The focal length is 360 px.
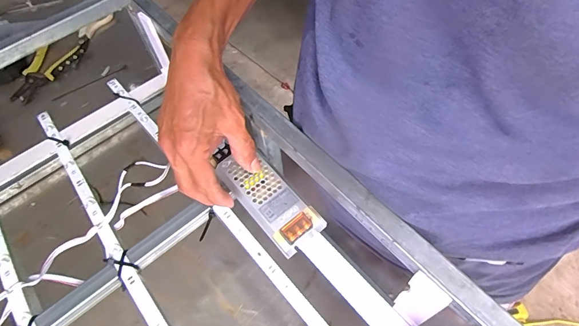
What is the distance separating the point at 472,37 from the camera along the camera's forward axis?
0.179m

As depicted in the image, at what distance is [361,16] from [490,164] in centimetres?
12.3

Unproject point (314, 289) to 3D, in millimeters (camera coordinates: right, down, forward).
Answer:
(32, 161, 455)

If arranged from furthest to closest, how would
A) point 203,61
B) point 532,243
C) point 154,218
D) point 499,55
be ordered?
point 154,218 → point 203,61 → point 532,243 → point 499,55

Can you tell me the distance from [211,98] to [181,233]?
16.2 centimetres

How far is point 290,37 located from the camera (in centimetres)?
175.4

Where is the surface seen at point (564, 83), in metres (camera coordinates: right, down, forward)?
(0.123, -0.036, 0.159)

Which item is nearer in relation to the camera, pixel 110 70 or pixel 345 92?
pixel 345 92

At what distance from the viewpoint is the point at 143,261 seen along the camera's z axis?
0.374 m

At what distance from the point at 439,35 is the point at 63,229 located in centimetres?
54.5

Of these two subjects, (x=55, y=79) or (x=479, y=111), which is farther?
(x=55, y=79)

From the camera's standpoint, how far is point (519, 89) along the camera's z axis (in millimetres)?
186

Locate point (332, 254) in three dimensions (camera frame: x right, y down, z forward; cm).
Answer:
(4.4, 9.4, 36.7)

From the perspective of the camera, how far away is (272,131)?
338 mm

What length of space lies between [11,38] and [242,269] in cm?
68.1

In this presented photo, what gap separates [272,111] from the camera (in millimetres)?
350

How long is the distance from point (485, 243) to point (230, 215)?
0.244 metres

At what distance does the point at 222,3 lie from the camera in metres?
0.319

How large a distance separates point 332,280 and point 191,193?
164 mm

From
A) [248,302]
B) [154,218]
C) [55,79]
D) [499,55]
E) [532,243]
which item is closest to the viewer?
[499,55]

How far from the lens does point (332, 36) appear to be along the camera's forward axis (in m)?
0.269

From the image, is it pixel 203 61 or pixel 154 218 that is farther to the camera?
pixel 154 218

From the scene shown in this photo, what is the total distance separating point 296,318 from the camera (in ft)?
1.432
